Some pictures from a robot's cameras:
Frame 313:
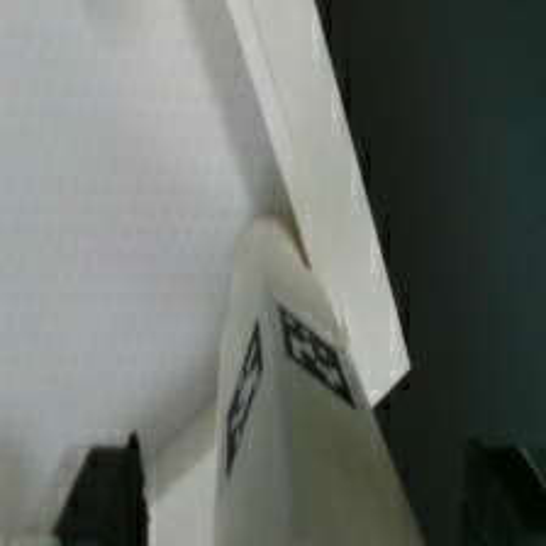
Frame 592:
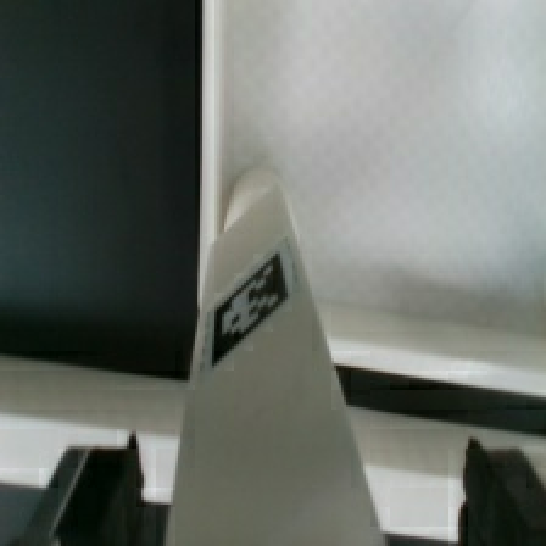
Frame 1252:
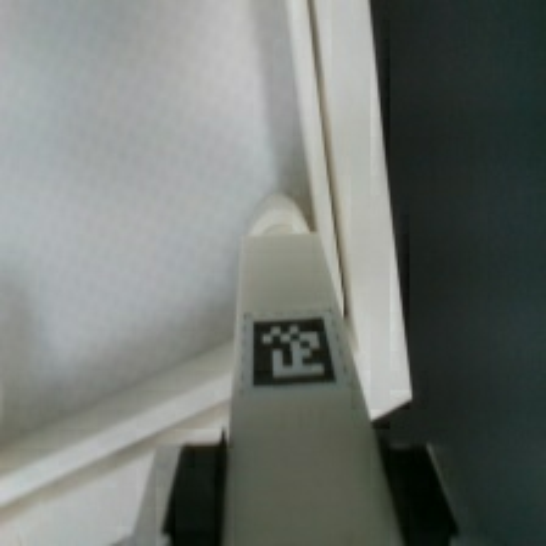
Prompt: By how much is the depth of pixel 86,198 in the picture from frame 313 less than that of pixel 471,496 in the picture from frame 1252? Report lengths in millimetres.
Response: 52 millimetres

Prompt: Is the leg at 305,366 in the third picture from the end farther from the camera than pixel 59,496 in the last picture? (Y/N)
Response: N

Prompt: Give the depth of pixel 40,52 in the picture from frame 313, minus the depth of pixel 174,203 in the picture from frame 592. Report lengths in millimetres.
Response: -28 millimetres

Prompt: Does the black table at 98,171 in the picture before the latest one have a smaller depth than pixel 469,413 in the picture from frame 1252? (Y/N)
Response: Y

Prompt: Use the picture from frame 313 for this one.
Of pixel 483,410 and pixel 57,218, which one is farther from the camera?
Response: Pixel 483,410

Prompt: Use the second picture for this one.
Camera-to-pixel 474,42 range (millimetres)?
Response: Around 175 millimetres

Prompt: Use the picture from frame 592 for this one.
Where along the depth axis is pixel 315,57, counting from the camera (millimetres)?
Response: Around 173 millimetres

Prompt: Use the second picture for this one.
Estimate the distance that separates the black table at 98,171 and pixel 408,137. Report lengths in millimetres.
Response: Around 145 millimetres

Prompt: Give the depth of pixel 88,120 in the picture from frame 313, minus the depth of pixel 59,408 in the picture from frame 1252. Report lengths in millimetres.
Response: -40 millimetres

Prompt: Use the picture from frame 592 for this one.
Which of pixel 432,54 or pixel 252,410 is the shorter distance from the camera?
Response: Pixel 252,410

